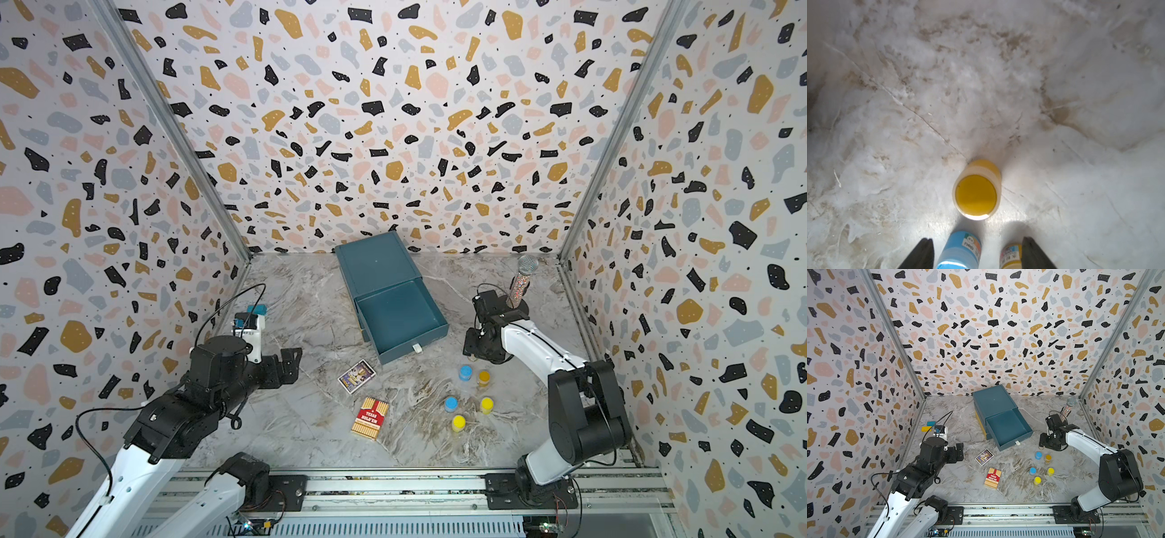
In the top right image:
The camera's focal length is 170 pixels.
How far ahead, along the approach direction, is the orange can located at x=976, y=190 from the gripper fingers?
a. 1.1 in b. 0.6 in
a
